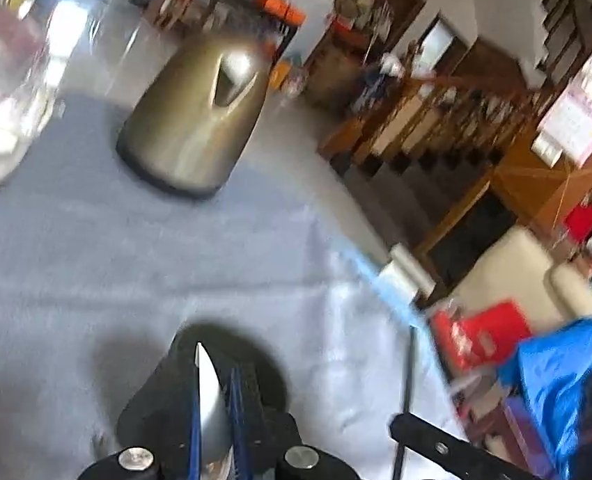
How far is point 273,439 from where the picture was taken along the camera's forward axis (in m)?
0.087

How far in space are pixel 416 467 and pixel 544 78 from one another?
545.3cm

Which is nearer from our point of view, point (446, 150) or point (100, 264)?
point (100, 264)

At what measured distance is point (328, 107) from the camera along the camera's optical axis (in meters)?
4.805

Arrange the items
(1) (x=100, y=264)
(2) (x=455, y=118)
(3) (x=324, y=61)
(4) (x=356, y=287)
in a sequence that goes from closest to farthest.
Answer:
(1) (x=100, y=264) → (4) (x=356, y=287) → (2) (x=455, y=118) → (3) (x=324, y=61)

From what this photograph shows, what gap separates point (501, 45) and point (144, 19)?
4.494 meters

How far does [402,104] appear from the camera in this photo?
10.166 ft

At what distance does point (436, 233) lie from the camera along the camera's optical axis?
2415 mm

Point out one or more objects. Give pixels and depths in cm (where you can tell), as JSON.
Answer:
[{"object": "white spoon", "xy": [208, 395], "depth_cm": 11.0}, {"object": "dark perforated utensil holder", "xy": [269, 371]}, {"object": "brass-coloured kettle", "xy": [196, 124], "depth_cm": 45.8}]

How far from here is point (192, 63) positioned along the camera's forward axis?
429 millimetres

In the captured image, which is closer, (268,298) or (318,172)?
(268,298)

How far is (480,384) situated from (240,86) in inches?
59.86

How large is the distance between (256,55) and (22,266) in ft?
1.122

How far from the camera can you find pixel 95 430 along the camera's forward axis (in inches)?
9.61

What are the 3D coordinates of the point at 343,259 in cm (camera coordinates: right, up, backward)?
(7.6, -3.0, -68.7)

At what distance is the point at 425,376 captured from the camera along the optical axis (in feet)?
1.809

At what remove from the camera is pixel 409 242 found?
8.815ft

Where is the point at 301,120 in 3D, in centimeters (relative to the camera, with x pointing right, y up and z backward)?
(8.4, 115.4, -402.6)
